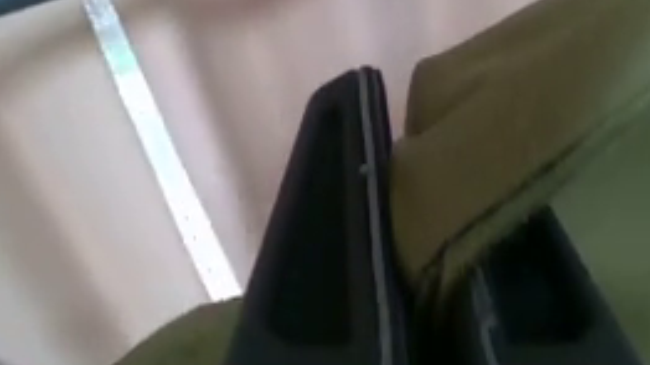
1. Tell me the distance from the camera to point (229, 58). [centimetres]
73.3 cm
2. I'm trying to figure out if point (150, 299) or point (3, 1) is closer to the camera. Which?
point (3, 1)
3. Need to know if point (162, 38) is further from the camera than point (75, 202). Answer yes or no.
no
4. From the camera, how far is point (308, 31) in centimetres?
70.2 cm
5. the depth at point (296, 6) in centimetres?
68.7 cm
